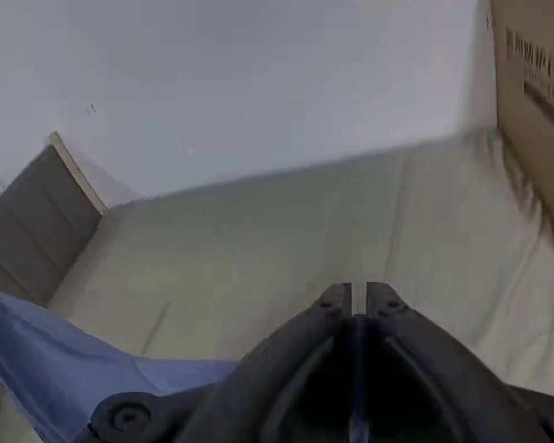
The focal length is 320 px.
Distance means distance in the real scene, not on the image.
| Euclidean distance the spot at (190, 52) to the spot at (111, 342) | 76 cm. |
| Euclidean distance the spot at (274, 51) to the spot at (282, 62) | 3 cm. |
| Euclidean distance the spot at (448, 418) to the spot at (292, 245) | 69 cm. |
| depth separation the spot at (448, 418) to the spot at (111, 342) | 67 cm. |
| the spot at (190, 52) distance from lens | 79 cm. |
| the spot at (274, 51) depth value | 74 cm. |
